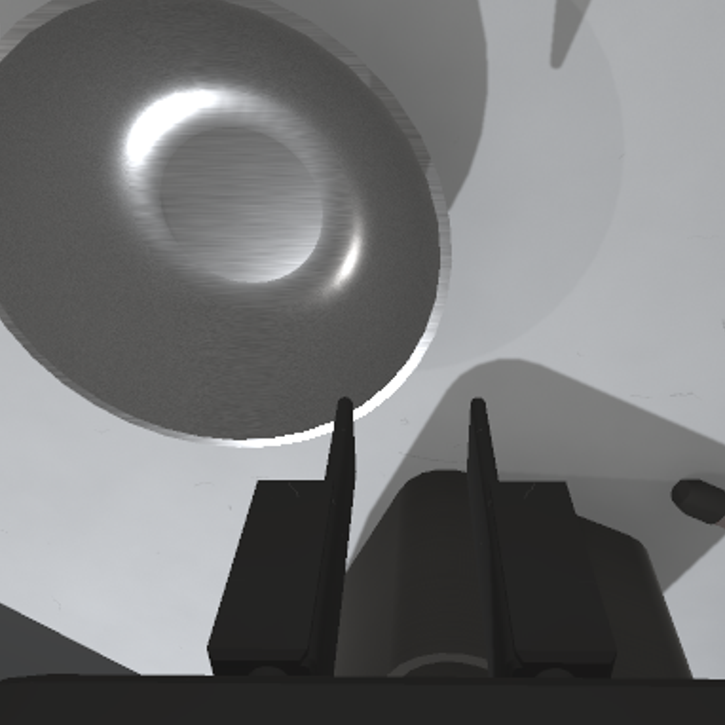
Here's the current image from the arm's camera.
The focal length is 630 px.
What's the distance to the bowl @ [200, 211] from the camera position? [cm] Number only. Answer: 20.2
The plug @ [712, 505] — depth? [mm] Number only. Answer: 239
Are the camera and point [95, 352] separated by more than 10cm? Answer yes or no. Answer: yes
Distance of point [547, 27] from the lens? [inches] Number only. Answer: 6.5
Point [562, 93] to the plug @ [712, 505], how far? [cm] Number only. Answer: 16.7
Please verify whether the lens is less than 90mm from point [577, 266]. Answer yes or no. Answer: no
